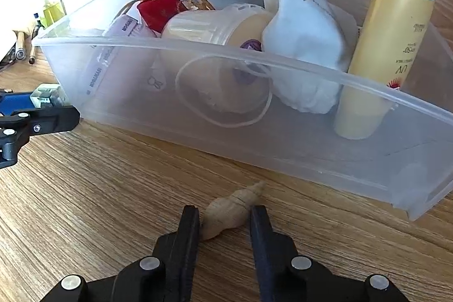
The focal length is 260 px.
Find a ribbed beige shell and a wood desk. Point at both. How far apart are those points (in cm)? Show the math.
Ribbed beige shell: pixel (232, 210), depth ≈ 12.5 cm
Wood desk: pixel (99, 207), depth ≈ 13.6 cm
Offset in the image plane ≈ 7.5 cm
Depth offset = 13.6 - 12.5 = 1.1 cm
Total distance = √(offset in the image plane² + depth offset²) = √(7.5² + 1.1²) = 7.6 cm
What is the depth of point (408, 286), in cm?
9.9
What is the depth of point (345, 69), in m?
0.134
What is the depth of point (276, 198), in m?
0.138
